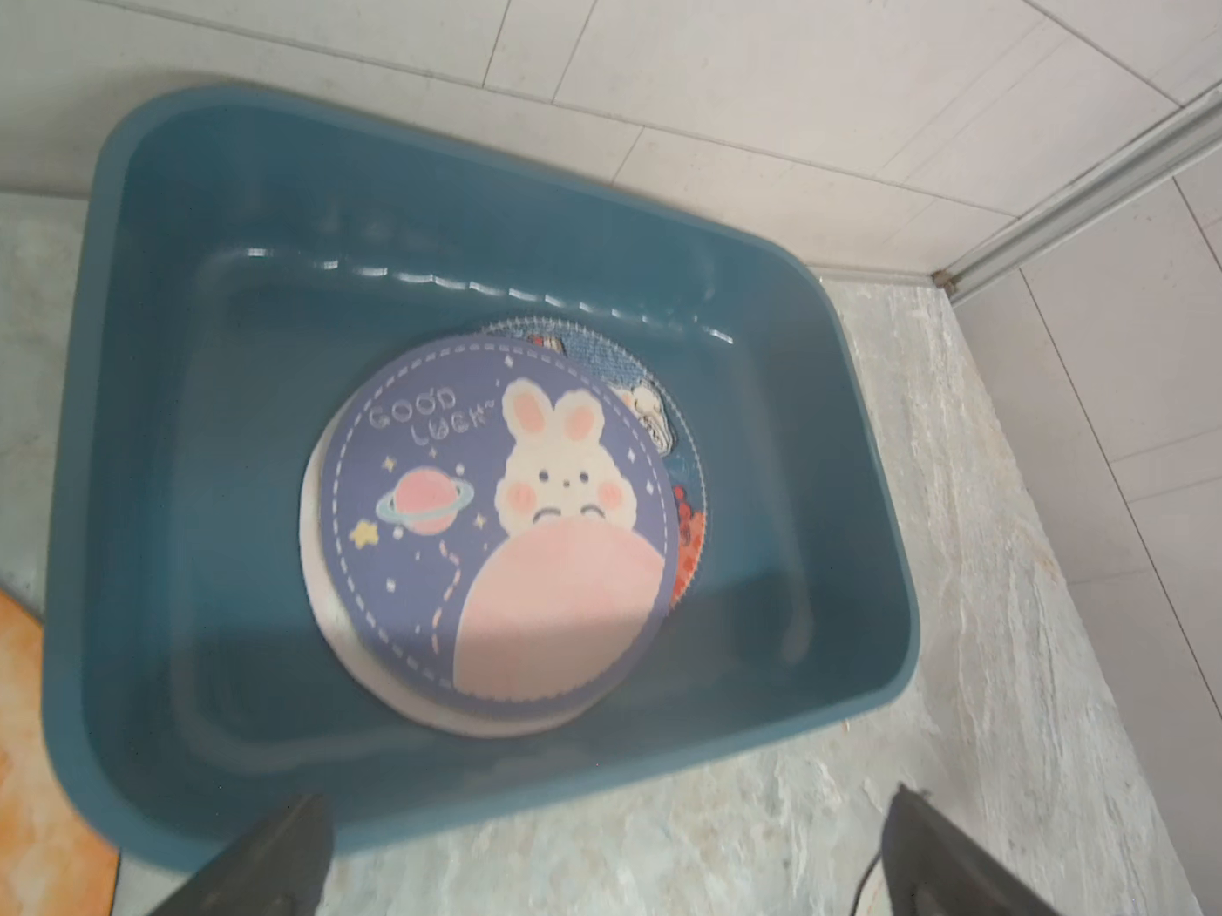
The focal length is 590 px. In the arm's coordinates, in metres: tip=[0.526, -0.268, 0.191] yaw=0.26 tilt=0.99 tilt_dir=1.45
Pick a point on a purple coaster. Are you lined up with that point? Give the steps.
Purple coaster: at (494, 508)
Where the gripper would land, going straight down: (406, 768)
Offset right in the picture ≈ 0.022 m
Offset up in the picture ≈ 0.101 m
Picture right, in the arm's axes = (cos(yaw), sin(yaw)) = (cos(0.26), sin(0.26)) = (0.966, 0.257)
Picture up, in the arm's axes = (-sin(yaw), cos(yaw)) = (-0.257, 0.966)
Move = offset right × picture right + offset up × picture up = 0.022 × (0.966, 0.257) + 0.101 × (-0.257, 0.966) = (-0.005, 0.103) m
New position = tip + move = (0.526, -0.268) + (-0.005, 0.103) = (0.521, -0.165) m
Length of the move = √((-0.005)² + 0.103²) = 0.103 m
Lined up (within 0.02 m)? 0.103 ≥ 0.02, so no
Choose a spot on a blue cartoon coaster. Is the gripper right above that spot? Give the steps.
Blue cartoon coaster: at (553, 334)
Where the gripper would land, going straight down: (406, 768)
Offset right in the picture ≈ 0.047 m
Offset up in the picture ≈ 0.201 m
Picture right, in the arm's axes = (cos(yaw), sin(yaw)) = (cos(0.26), sin(0.26)) = (0.966, 0.257)
Picture up, in the arm's axes = (-sin(yaw), cos(yaw)) = (-0.257, 0.966)
Move = offset right × picture right + offset up × picture up = 0.047 × (0.966, 0.257) + 0.201 × (-0.257, 0.966) = (-0.006, 0.206) m
New position = tip + move = (0.526, -0.268) + (-0.006, 0.206) = (0.520, -0.062) m
Length of the move = √((-0.006)² + 0.206²) = 0.206 m
Lined up (within 0.02 m)? 0.206 ≥ 0.02, so no
